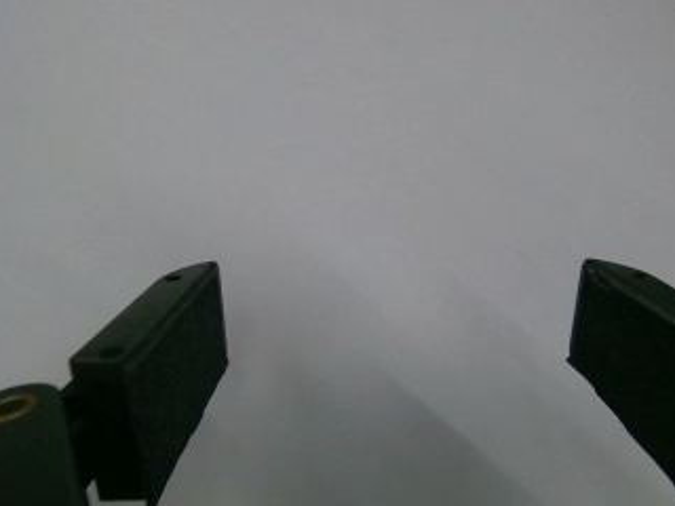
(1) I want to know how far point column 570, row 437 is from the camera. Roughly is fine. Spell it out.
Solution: Five inches.
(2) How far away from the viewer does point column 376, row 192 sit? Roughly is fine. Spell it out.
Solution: Seven inches.
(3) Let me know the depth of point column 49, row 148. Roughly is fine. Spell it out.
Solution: Six inches.
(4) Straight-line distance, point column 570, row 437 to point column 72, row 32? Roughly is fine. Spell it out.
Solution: Nine inches.
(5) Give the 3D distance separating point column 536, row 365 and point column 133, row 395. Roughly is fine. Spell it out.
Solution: Five inches.
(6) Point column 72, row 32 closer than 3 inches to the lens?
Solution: No.
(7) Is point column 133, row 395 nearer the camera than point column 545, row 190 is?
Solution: Yes.
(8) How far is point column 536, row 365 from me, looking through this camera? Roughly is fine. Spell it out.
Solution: Six inches.
